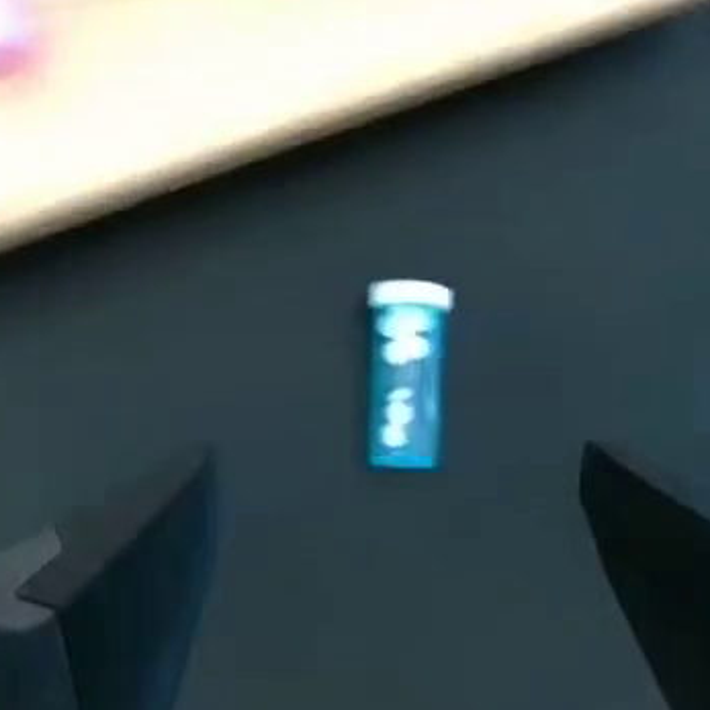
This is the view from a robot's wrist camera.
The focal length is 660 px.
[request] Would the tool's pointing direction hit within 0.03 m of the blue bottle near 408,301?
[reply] yes
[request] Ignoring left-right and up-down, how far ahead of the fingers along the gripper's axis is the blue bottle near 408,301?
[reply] Approx. 14.0 cm.
